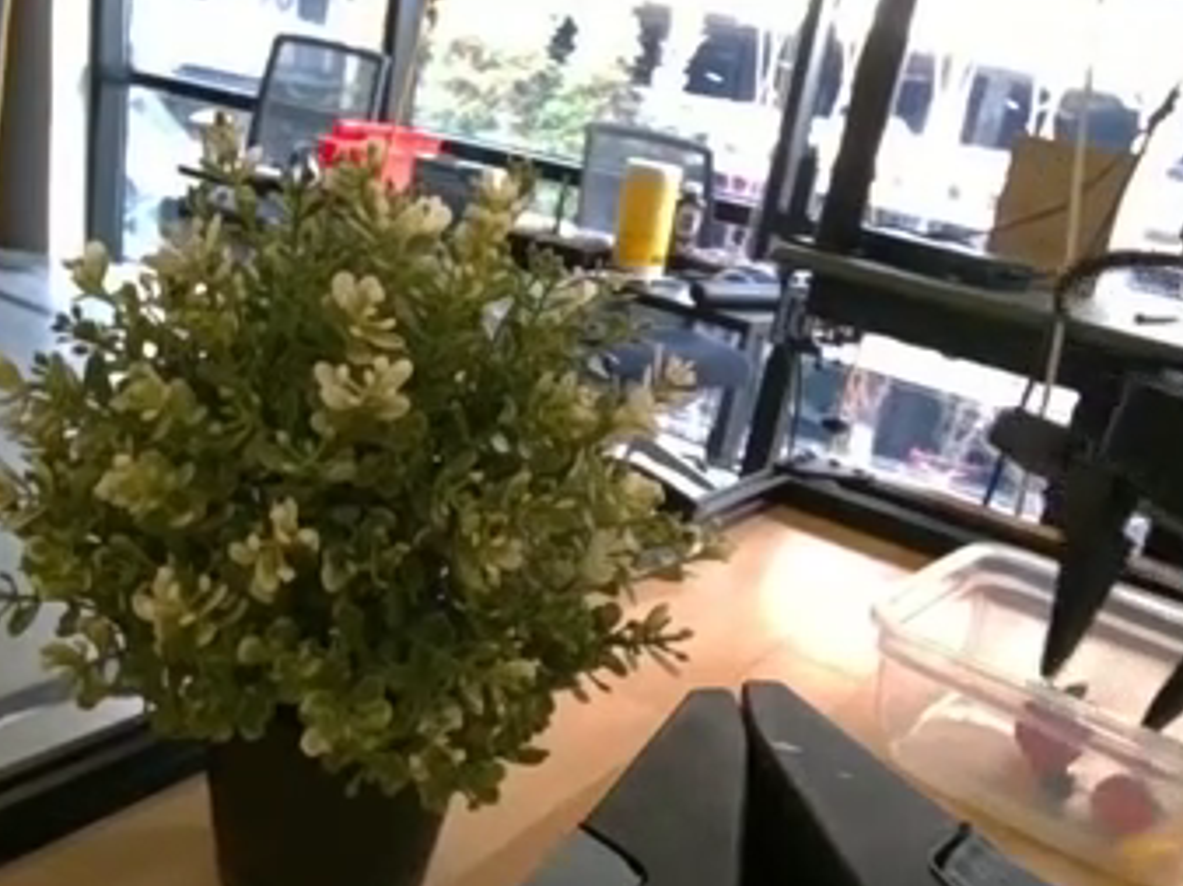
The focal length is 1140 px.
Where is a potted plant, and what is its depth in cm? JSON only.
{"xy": [327, 513], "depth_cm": 24.7}
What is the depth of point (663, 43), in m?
3.367
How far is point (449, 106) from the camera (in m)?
3.631
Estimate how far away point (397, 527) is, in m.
0.254
